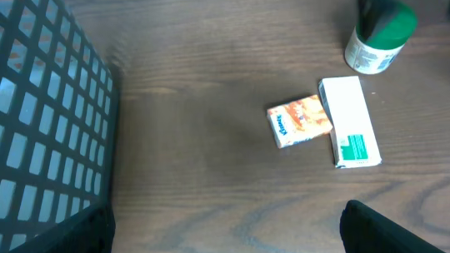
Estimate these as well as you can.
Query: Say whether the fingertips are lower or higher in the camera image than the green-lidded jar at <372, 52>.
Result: In the camera image, the fingertips appear lower than the green-lidded jar at <372, 52>.
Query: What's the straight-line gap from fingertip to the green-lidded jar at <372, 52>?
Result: About 35.3 centimetres straight-line.
